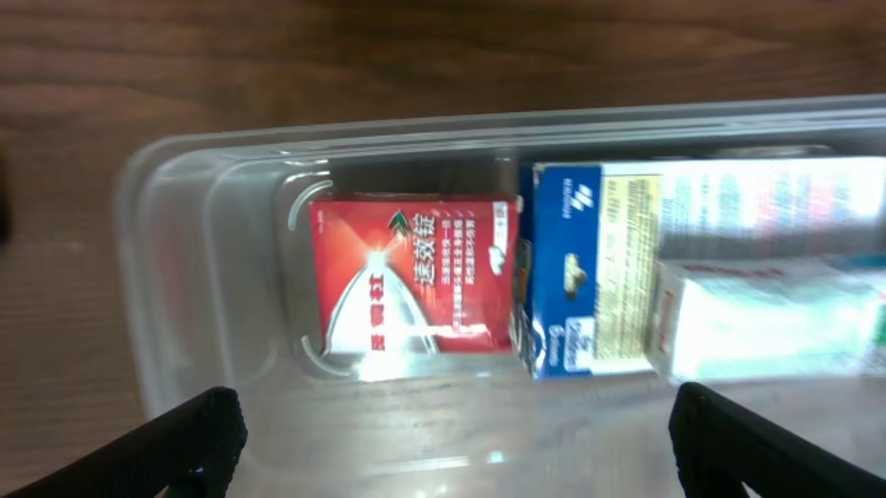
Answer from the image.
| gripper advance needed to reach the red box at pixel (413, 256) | 9.7 cm |
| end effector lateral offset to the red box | left 1.3 cm |
